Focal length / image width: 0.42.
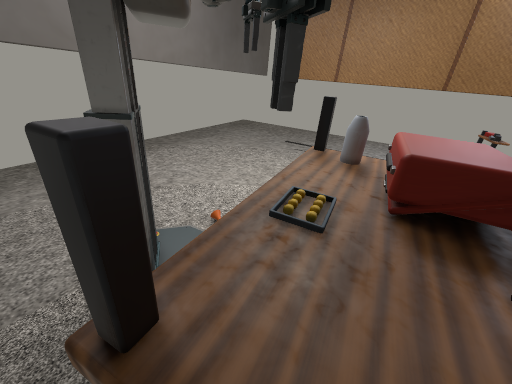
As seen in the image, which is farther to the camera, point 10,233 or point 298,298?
point 10,233

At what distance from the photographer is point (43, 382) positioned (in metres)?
0.84

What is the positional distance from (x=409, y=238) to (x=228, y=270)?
0.39m

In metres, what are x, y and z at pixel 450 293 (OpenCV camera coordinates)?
(0.303, 0.158, 0.357)

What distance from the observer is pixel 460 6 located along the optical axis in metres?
2.88

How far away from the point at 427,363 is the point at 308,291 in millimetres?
149

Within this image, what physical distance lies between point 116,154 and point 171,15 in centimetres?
65.7

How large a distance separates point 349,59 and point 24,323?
14.675 feet

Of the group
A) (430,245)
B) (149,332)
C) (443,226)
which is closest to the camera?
(149,332)

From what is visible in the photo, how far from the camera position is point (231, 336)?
0.27 m

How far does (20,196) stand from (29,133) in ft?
8.49

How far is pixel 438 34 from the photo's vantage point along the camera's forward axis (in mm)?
3052

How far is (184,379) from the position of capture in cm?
22.9

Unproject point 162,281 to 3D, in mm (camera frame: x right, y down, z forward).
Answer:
(-136, 130, 333)

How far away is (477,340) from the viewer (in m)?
0.29

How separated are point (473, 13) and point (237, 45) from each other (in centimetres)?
327.2

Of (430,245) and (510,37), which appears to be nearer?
(430,245)

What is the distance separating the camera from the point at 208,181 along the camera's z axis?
2.55 metres

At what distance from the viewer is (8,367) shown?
0.87m

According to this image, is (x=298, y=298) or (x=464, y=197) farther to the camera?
(x=464, y=197)

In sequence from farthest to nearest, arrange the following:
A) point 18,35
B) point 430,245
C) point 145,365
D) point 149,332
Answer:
point 18,35 > point 430,245 > point 149,332 > point 145,365

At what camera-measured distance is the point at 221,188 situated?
2414 mm

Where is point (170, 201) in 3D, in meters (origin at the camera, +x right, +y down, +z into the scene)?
(-0.779, 0.087, 2.087)
